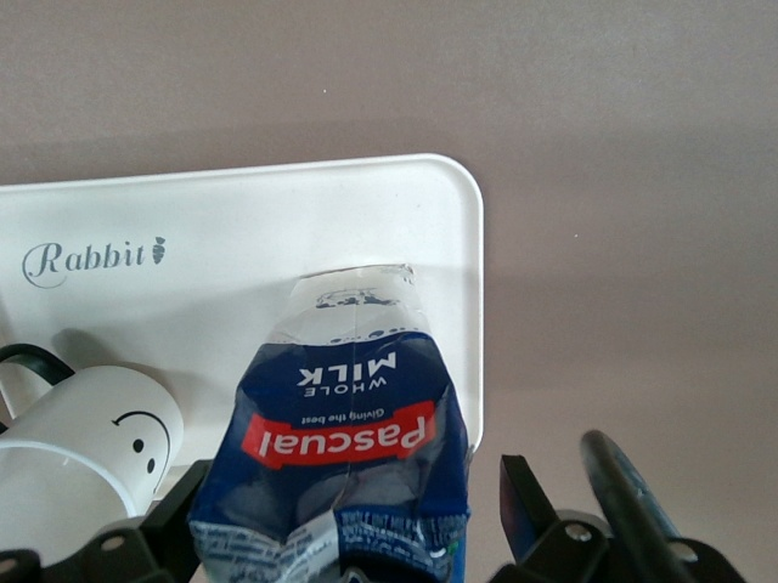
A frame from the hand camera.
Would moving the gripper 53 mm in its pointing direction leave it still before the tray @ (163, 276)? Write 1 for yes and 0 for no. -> 1
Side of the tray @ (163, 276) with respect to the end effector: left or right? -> Left.
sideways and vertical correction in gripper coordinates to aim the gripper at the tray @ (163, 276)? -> Left by 127 mm and up by 56 mm.
